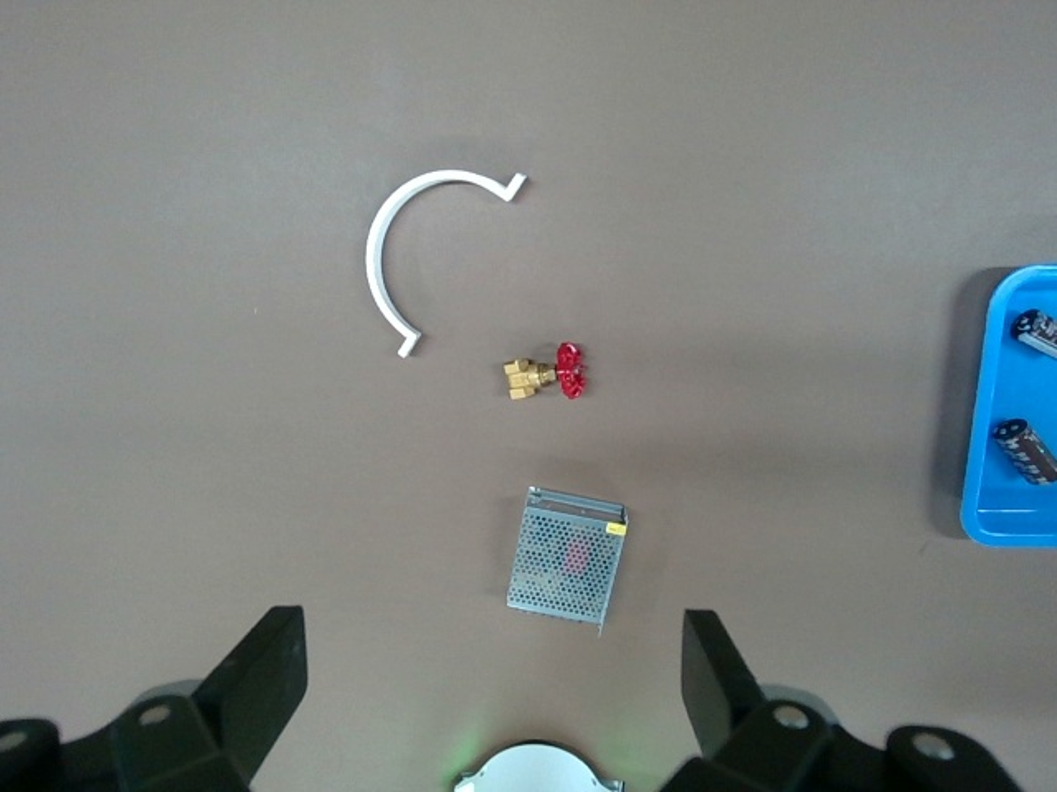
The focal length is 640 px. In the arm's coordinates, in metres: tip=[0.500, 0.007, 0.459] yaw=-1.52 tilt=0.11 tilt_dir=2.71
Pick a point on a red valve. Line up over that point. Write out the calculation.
Red valve: pixel (570, 367)
Spot straight below the gripper: (547, 381)
Gap right in the image ≈ 0.022 m
Gap up in the image ≈ 0.016 m
Image right, in the arm's axes = (cos(yaw), sin(yaw)) = (cos(-1.52), sin(-1.52)) = (0.051, -0.999)
Image up, in the arm's axes = (-sin(yaw), cos(yaw)) = (0.999, 0.051)
Move = gap right · image right + gap up · image up = 0.022 · (0.051, -0.999) + 0.016 · (0.999, 0.051) = (0.017, -0.021) m
Target = tip + move = (0.500, 0.007) + (0.017, -0.021) = (0.517, -0.014) m
Distance to move = √(0.017² + (-0.021)²) = 0.027 m
Already lined up (within 0.02 m)? 0.027 ≥ 0.02, so no
